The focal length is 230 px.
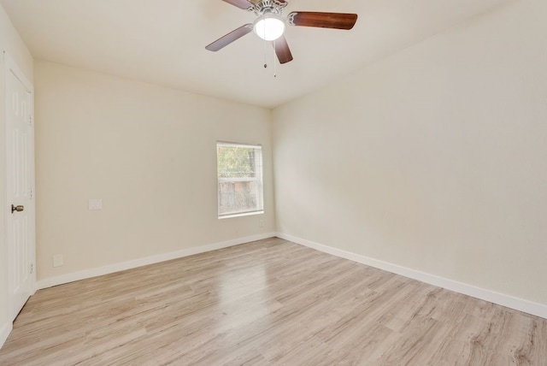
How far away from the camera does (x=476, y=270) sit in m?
2.19

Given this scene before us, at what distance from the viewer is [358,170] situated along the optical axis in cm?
315

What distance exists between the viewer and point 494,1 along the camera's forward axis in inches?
76.7

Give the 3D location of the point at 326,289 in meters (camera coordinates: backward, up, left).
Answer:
(-2.43, -1.14, -0.57)

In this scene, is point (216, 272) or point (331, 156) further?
point (331, 156)

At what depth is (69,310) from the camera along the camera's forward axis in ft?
7.00

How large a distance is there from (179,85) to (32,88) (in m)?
1.59

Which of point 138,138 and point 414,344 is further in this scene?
point 138,138

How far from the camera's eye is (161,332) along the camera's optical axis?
180cm

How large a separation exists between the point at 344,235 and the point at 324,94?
220cm

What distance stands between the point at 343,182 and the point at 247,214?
1.90 meters

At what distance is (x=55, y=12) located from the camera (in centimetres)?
193

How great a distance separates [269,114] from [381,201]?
2.80 metres

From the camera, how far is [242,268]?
3.05 meters

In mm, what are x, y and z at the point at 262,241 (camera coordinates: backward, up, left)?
(-4297, -1108, 202)

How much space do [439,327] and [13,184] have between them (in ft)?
12.4

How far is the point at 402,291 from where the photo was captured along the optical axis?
2.36 m

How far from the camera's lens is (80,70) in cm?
283

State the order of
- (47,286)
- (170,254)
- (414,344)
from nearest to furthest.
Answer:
(414,344) < (47,286) < (170,254)

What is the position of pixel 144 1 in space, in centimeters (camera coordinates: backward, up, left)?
(-182, 146, 103)

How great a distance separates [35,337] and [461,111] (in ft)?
13.8

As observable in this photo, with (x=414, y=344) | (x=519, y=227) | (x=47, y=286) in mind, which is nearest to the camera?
(x=414, y=344)

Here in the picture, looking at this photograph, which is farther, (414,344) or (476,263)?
(476,263)
